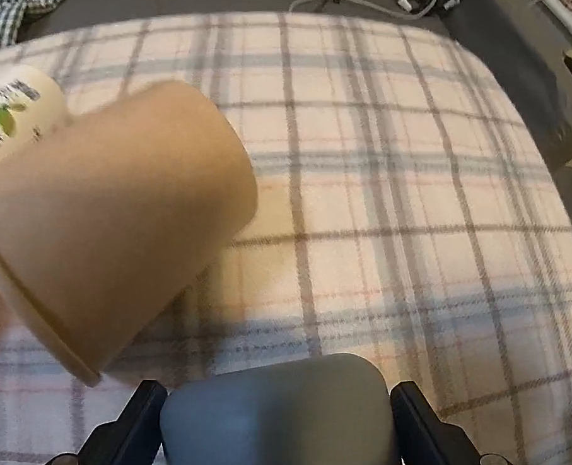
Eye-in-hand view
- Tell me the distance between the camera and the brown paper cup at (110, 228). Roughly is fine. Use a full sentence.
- The camera is 10 centimetres from the brown paper cup at (110, 228).
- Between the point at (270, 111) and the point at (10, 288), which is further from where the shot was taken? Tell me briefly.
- My answer is the point at (270, 111).
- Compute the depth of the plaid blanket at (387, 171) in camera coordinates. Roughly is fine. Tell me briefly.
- About 21 centimetres.
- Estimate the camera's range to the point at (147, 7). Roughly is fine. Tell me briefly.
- 61 centimetres or so.
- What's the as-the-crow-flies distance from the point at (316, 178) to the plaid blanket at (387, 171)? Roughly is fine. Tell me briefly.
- Just about 4 centimetres.
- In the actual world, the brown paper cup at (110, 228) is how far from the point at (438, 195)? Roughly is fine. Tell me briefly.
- Roughly 18 centimetres.
